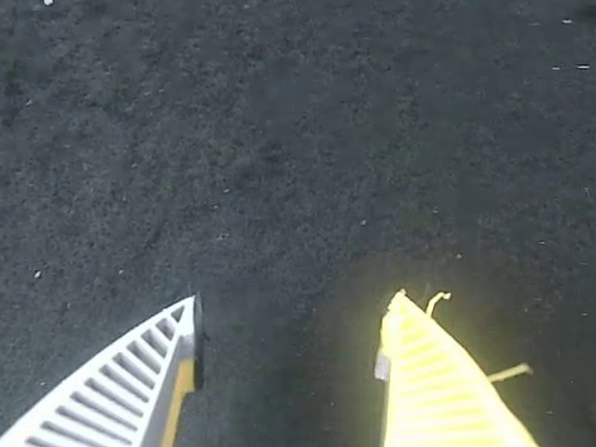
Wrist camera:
How far does point <171, 192> lie from the point of view of this shot in inches? Reply in plain English.
Point <171, 192> appears at a camera distance of 8.2 in.
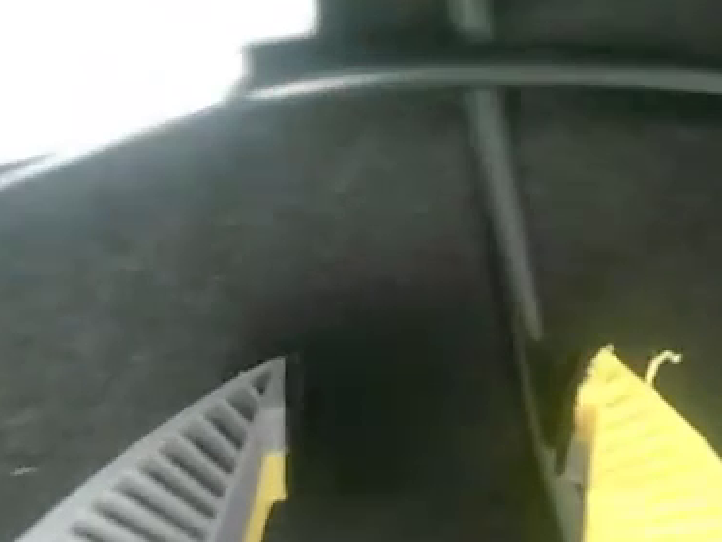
How far does point <705, 179> lie from the point of view of this shot in inches? Reply in plain English.
Point <705, 179> appears at a camera distance of 4.6 in.
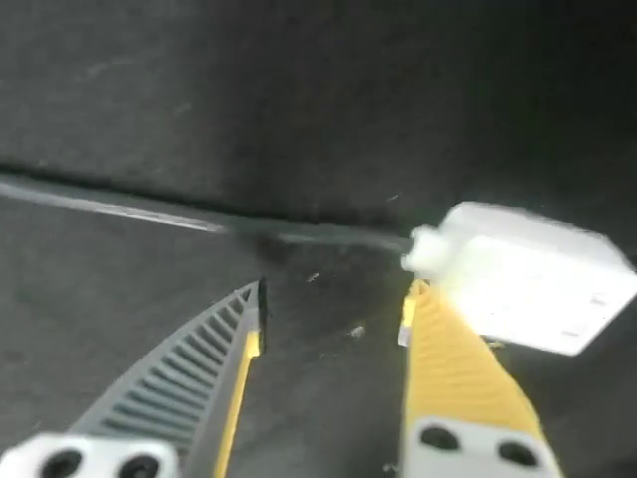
How far does point <580, 120> lie from the point of view of this shot in inches? Reply in plain English.
Point <580, 120> appears at a camera distance of 4.5 in.
